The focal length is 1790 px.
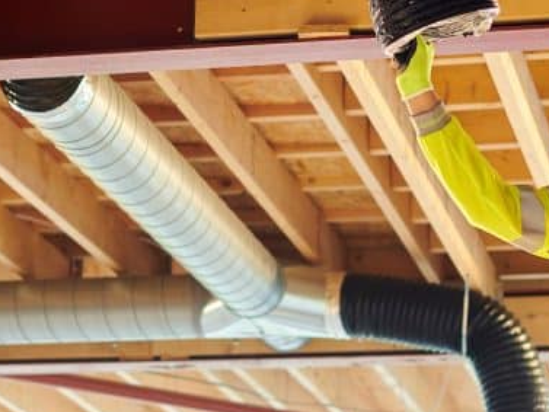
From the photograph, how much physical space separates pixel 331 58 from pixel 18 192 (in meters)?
2.54

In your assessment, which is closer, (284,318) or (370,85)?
(370,85)

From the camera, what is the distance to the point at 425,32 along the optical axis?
13.0 ft

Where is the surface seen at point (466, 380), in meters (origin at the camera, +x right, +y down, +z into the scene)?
(1.13, 1.02, 10.43)

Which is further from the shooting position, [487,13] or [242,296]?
[242,296]

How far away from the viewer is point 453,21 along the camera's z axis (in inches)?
155

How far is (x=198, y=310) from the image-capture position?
25.7ft

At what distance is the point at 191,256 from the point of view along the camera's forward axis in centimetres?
698

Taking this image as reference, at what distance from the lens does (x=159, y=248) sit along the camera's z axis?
28.1 ft

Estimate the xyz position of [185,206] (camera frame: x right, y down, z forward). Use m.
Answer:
(-0.33, 0.00, 6.63)

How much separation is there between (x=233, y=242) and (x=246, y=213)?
1.14 m

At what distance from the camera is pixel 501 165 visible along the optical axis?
726 centimetres

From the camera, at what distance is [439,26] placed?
3946 millimetres

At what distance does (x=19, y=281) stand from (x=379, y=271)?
1666 mm

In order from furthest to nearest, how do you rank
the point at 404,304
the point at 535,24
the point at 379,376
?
the point at 379,376 → the point at 404,304 → the point at 535,24

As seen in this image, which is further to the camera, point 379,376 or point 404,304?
point 379,376

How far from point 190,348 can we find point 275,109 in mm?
2013

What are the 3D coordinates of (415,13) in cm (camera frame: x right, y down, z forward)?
(31, -42, 390)

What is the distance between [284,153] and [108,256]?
1.13m

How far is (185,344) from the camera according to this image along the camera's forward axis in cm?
869

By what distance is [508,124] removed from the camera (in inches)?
276

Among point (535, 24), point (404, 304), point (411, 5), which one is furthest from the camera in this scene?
point (404, 304)

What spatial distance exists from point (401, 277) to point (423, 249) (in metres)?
0.17
